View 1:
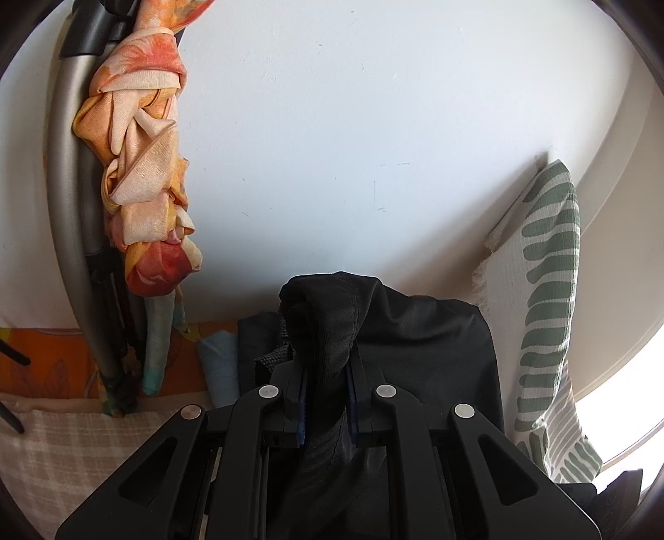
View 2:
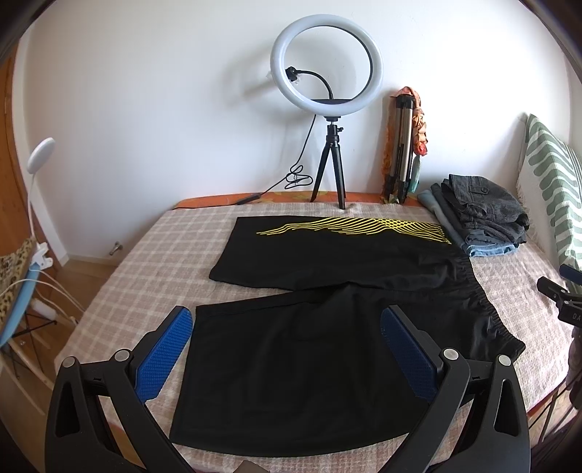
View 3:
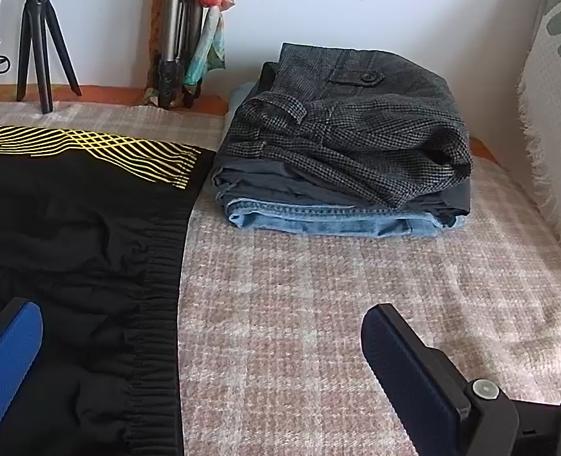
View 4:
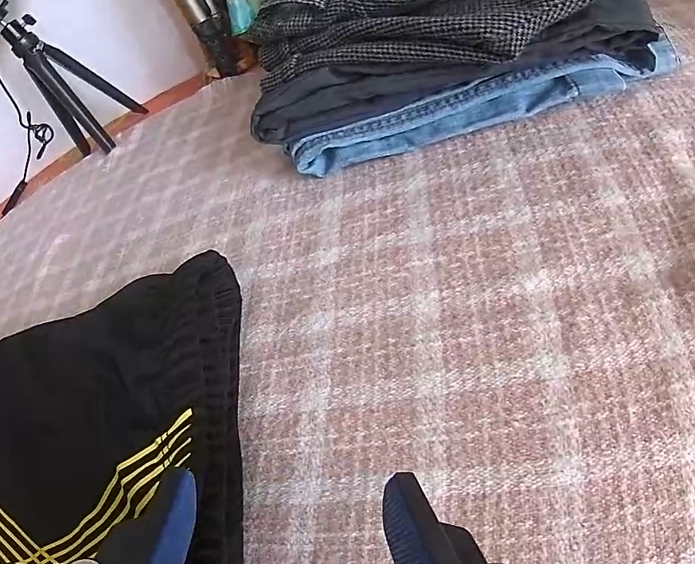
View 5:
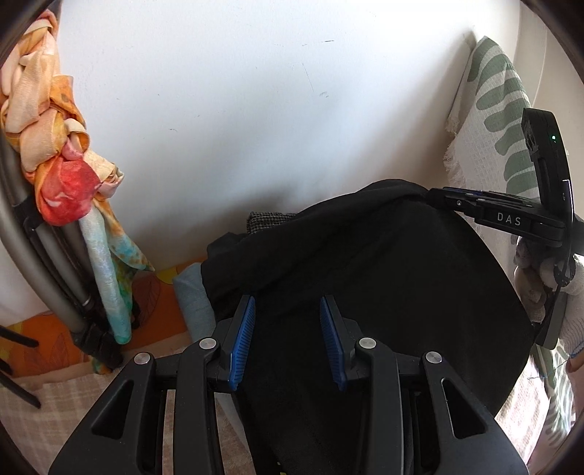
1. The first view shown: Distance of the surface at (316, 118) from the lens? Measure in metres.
~0.153 metres
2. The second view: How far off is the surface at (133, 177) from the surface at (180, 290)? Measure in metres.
~0.593 metres
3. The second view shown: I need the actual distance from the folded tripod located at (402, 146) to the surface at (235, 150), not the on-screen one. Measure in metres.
~0.459 metres
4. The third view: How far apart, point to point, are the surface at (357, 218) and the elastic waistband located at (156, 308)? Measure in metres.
~0.193 metres
